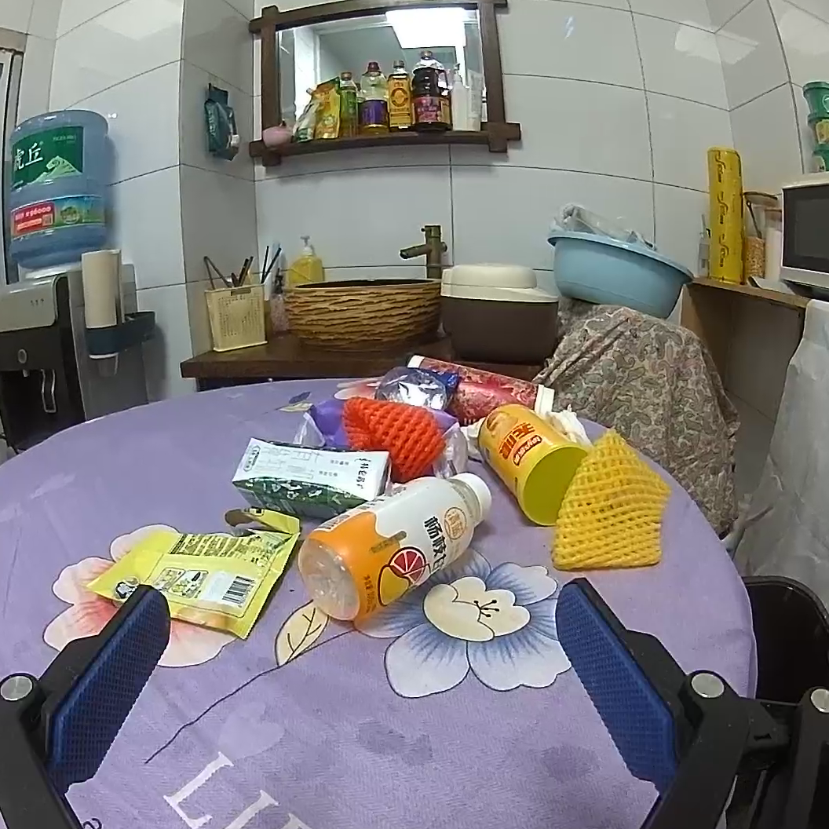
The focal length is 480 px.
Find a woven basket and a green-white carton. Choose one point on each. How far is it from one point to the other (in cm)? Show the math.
Woven basket: at (362, 307), depth ~ 95.0 cm
Green-white carton: at (311, 476), depth ~ 36.0 cm
Gap in the image plane ~ 31.0 cm
Depth gap = 95.0 - 36.0 = 59.0 cm
Straight-line distance = sqrt(gap in the image plane**2 + depth gap**2) = sqrt(31.0**2 + 59.0**2) = 66.6 cm
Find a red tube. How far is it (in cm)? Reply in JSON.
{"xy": [480, 393], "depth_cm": 49.3}
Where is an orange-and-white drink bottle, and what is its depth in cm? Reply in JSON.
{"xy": [389, 542], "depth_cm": 26.0}
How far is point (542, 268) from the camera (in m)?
1.206
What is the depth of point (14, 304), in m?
0.835
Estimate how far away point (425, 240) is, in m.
1.183
